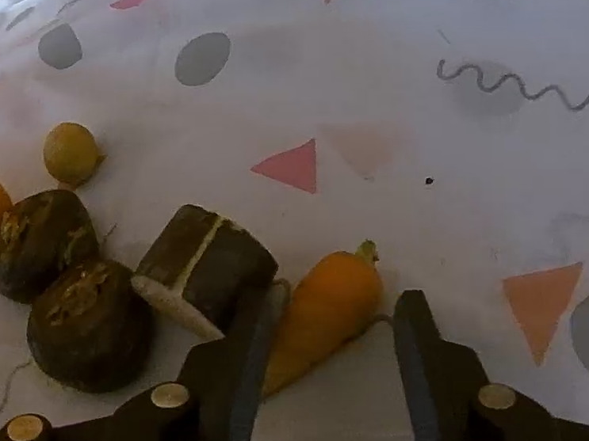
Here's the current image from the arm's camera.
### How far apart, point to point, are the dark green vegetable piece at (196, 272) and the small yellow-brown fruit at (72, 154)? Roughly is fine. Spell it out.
four inches

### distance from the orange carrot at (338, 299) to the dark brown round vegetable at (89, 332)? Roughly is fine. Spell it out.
three inches

